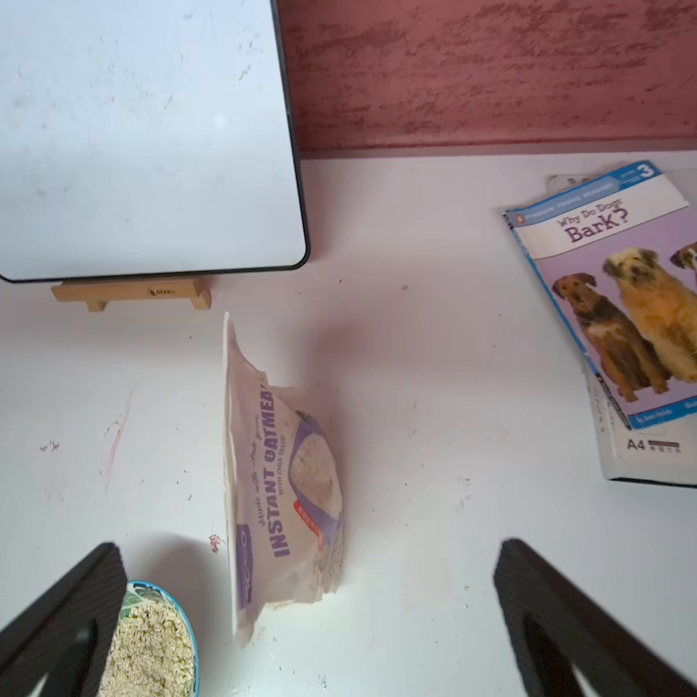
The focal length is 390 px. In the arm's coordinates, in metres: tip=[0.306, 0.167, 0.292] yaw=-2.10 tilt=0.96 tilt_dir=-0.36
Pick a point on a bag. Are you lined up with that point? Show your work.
Bag: pixel (283, 482)
Going straight down, the gripper lands at: (380, 561)
Offset right in the image ≈ -0.045 m
Offset up in the image ≈ 0.040 m
Image right, in the arm's axes = (cos(yaw), sin(yaw)) = (cos(-2.10), sin(-2.10)) = (-0.505, -0.863)
Image up, in the arm's axes = (-sin(yaw), cos(yaw)) = (0.863, -0.505)
Move = offset right × image right + offset up × image up = -0.045 × (-0.505, -0.863) + 0.040 × (0.863, -0.505) = (0.057, 0.019) m
Goal = tip + move = (0.306, 0.167) + (0.057, 0.019) = (0.363, 0.186) m
Distance to move = √(0.057² + 0.019²) = 0.060 m
Lined up (within 0.02 m)? 0.060 ≥ 0.02, so no
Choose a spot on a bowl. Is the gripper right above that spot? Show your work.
Bowl: pixel (152, 651)
Going straight down, the gripper lands at: (380, 561)
Offset right in the image ≈ -0.184 m
Offset up in the image ≈ -0.062 m
Image right, in the arm's axes = (cos(yaw), sin(yaw)) = (cos(-2.10), sin(-2.10)) = (-0.505, -0.863)
Image up, in the arm's axes = (-sin(yaw), cos(yaw)) = (0.863, -0.505)
Move = offset right × image right + offset up × image up = -0.184 × (-0.505, -0.863) + (-0.062) × (0.863, -0.505) = (0.039, 0.190) m
Goal = tip + move = (0.306, 0.167) + (0.039, 0.190) = (0.345, 0.357) m
Distance to move = √(0.039² + 0.190²) = 0.194 m
Lined up (within 0.02 m)? 0.194 ≥ 0.02, so no
